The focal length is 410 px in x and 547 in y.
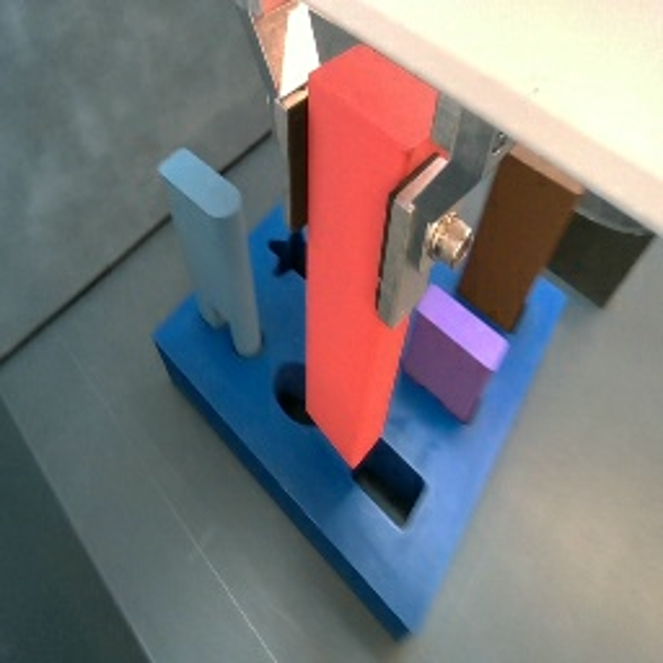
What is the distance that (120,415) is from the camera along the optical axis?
12.75 inches

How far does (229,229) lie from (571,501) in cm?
28.4

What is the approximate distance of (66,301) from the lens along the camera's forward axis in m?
0.364

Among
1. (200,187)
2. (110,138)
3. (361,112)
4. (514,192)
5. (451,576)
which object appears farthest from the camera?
(110,138)

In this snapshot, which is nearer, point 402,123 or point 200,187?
point 402,123

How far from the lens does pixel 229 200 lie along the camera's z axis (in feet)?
0.700

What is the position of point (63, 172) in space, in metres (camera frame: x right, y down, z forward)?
(-0.232, -0.109, 0.359)

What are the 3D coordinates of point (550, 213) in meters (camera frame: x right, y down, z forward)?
(0.134, -0.054, 0.238)

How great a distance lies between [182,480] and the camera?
30.2 cm

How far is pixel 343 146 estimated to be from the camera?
0.131 m

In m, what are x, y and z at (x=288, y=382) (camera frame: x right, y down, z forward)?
(-0.026, 0.027, 0.309)

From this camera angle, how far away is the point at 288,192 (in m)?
0.153

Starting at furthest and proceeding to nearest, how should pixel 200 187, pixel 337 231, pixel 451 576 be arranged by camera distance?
pixel 451 576 > pixel 200 187 > pixel 337 231

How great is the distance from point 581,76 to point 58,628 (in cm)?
27.1

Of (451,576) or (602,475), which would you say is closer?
(451,576)

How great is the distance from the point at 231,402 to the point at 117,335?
0.490 feet

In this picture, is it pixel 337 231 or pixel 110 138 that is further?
pixel 110 138

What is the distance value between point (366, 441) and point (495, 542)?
0.129 metres

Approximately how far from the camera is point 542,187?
0.233 metres

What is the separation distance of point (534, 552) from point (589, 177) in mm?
279

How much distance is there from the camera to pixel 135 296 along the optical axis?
14.80 inches

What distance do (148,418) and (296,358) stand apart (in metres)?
0.130

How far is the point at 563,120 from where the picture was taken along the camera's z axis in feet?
0.205
